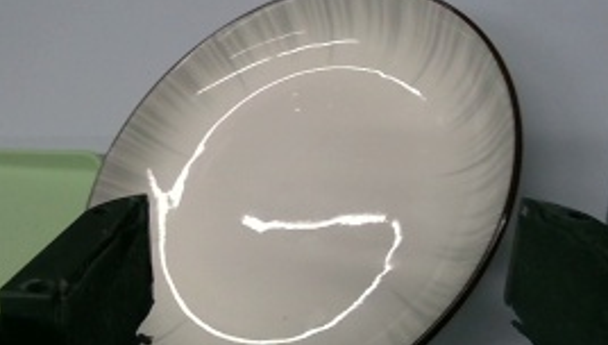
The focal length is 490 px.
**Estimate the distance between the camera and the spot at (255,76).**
9.6 in

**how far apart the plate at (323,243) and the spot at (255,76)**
3.8 in

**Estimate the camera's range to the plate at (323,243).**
7.5 in

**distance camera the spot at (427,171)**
7.2 in

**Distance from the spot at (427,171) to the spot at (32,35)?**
15.2 in

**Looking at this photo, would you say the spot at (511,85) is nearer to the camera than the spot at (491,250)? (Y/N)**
N

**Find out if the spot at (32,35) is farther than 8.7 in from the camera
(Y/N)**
Y

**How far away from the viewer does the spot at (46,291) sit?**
2.4 in

